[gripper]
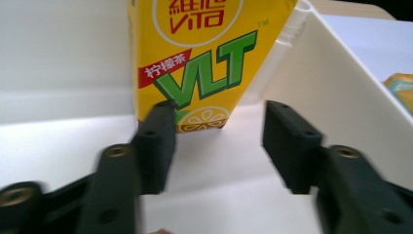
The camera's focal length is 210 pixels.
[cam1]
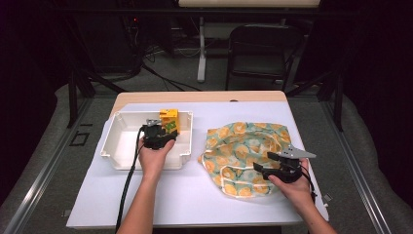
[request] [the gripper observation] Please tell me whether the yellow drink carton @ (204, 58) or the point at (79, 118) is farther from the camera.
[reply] point at (79, 118)
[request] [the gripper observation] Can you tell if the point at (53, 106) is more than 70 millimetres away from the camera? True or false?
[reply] True
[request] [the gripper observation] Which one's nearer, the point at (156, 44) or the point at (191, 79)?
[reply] point at (156, 44)
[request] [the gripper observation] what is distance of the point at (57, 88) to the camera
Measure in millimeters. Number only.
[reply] 148
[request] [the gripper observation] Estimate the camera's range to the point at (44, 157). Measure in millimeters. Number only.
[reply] 127
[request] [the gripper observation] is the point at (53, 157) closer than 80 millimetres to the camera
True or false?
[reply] False
